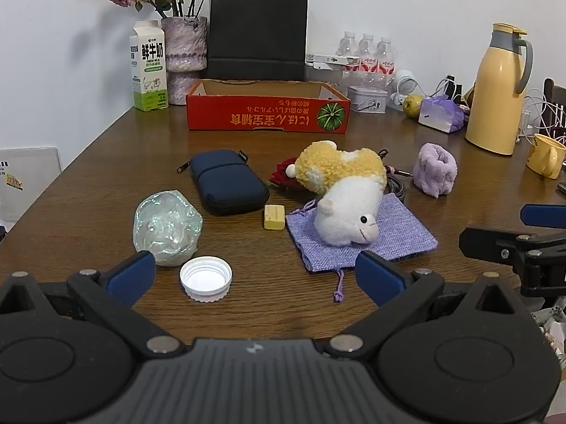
(1) What depth would a depth sensor at the camera report for the milk carton?
Solution: The milk carton sits about 0.726 m away.
(2) Q: distance between the tin seen at x=369, y=100 and the black paper bag seen at x=257, y=35?
Solution: Around 0.352 m, point to point.
(3) ok so the crumpled iridescent wrap and the purple woven pouch, which one is further away from the camera in this shot
Solution: The purple woven pouch is further away.
(4) Using depth, how far is the purple woven pouch seen at x=396, y=236 from the crumpled iridescent wrap seen at x=166, y=228?
Solution: Around 0.220 m, point to point.
(5) Work out which of the navy zip case and the white bottle cap is closer to the camera.
Solution: The white bottle cap sits closer.
